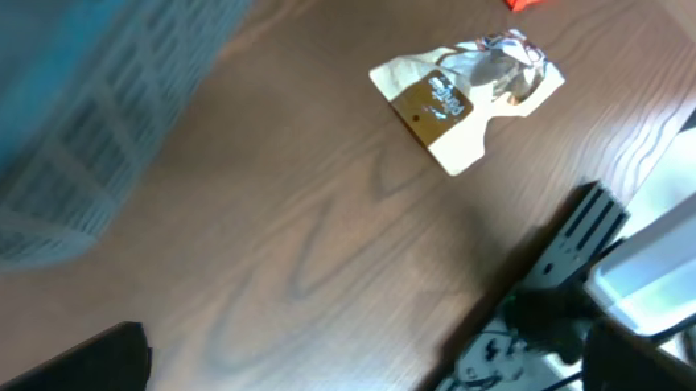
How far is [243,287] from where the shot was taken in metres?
0.403

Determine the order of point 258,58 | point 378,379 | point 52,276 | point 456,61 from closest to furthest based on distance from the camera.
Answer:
point 52,276 → point 378,379 → point 258,58 → point 456,61

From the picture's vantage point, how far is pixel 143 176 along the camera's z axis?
0.399 meters

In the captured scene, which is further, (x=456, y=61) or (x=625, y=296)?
(x=456, y=61)

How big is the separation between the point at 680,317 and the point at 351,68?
37.7 cm

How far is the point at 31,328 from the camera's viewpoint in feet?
1.138

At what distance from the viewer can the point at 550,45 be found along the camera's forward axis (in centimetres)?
58.6

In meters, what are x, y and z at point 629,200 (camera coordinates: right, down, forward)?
(0.367, 0.006, 0.562)

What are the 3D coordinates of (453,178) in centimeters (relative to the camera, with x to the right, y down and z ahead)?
(12.1, -1.9, 49.5)

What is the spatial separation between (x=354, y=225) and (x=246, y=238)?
0.111m

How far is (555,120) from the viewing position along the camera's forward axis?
55.8cm

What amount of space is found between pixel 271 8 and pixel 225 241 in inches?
10.47

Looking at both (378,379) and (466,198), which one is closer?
(378,379)

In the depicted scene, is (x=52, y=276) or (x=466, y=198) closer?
(x=52, y=276)

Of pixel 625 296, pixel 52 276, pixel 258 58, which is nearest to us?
pixel 625 296

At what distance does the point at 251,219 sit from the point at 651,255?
1.088 ft

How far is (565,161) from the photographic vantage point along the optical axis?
547 millimetres

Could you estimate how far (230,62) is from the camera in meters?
0.451

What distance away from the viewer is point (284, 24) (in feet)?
1.576

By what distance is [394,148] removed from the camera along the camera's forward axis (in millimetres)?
482

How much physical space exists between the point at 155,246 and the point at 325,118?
215 mm

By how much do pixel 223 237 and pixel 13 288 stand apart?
0.176 meters

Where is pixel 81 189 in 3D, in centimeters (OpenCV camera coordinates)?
(-16.7, -0.4, 26.3)
